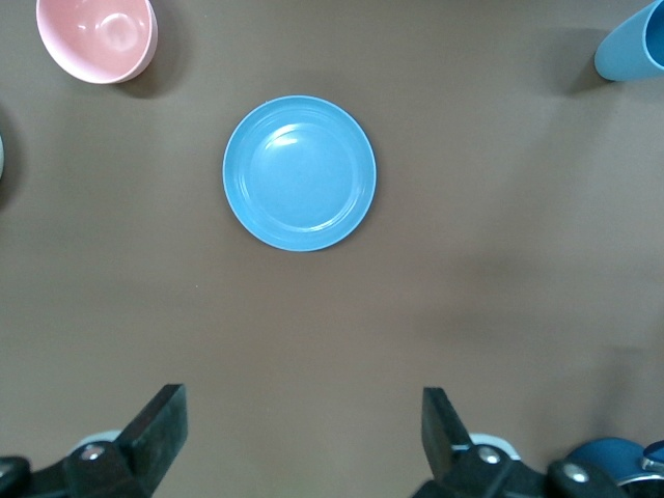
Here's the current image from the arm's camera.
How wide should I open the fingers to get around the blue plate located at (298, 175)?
19.9 centimetres
